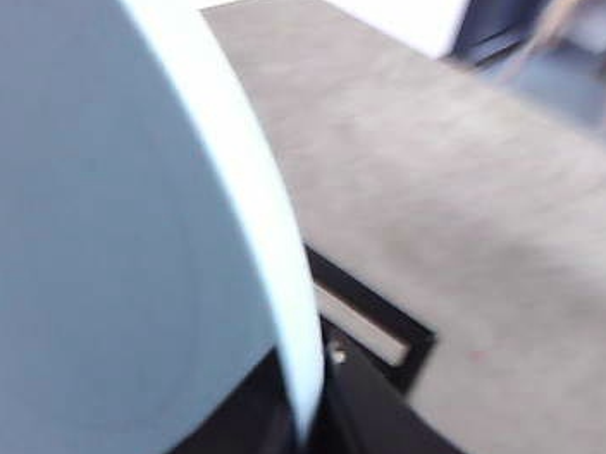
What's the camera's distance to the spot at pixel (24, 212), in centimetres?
15.9
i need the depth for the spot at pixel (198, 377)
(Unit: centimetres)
14.8
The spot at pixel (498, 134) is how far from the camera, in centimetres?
88.3
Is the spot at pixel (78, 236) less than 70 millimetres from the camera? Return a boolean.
False
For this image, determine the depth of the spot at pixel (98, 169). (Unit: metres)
0.139
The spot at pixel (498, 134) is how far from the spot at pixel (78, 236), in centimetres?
78.6
